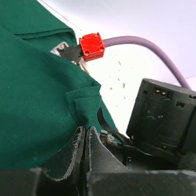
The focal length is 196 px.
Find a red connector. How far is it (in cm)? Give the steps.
Position in the image: (91, 46)
Edge pixels: (89, 34), (96, 58)
Apparent size = sqrt((96 - 89)**2 + (58 - 34)**2) = 25 px
Physical size ~ 2.1 cm
Depth = focal length * physical size / apparent size = 196 * 2.1 / 25 = 16.5 cm
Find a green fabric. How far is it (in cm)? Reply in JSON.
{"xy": [10, 92], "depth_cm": 16.3}
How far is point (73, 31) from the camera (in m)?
0.395
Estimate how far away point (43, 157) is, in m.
0.151
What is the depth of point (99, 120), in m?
0.170
